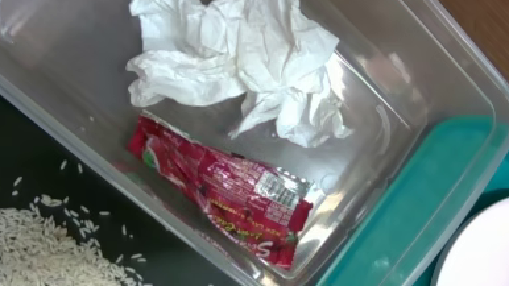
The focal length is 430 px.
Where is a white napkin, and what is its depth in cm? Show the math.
Pixel: (231, 48)
Edge pixels: (144, 52), (332, 52)
Size in the image = 332 - 144 = 188 px
Physical size ≈ 11.9 cm
Depth = focal length * physical size / size in the image = 430 * 11.9 / 188 = 27.2 cm
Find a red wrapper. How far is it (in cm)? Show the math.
Pixel: (245, 194)
Edge pixels: (140, 159), (301, 228)
Size in the image = sqrt((301 - 140)^2 + (228 - 159)^2) = 175 px
Physical size ≈ 12.1 cm
Depth = focal length * physical size / size in the image = 430 * 12.1 / 175 = 29.7 cm
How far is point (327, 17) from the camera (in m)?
0.32
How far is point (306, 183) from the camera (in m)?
0.32
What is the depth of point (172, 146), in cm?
27.9
